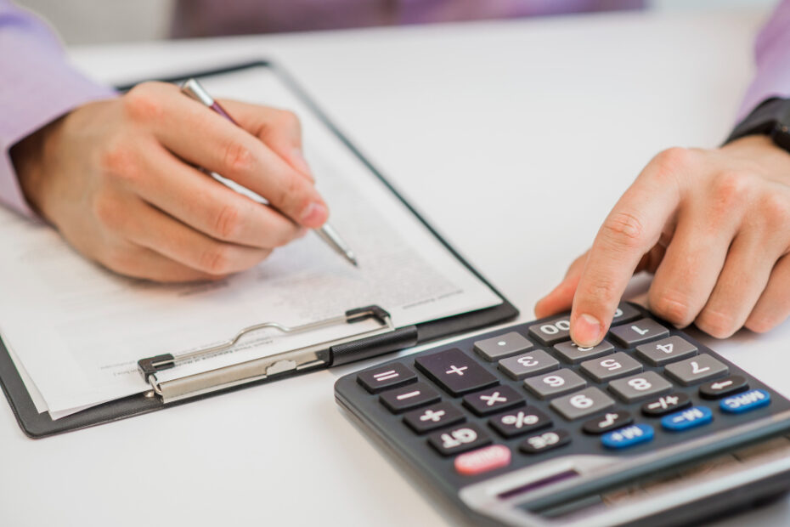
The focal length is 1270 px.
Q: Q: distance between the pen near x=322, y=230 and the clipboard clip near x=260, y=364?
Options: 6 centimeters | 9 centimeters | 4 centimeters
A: 9 centimeters
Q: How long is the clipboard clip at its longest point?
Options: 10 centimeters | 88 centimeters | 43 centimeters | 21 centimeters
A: 10 centimeters
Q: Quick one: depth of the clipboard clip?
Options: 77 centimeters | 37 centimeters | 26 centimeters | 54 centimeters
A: 54 centimeters
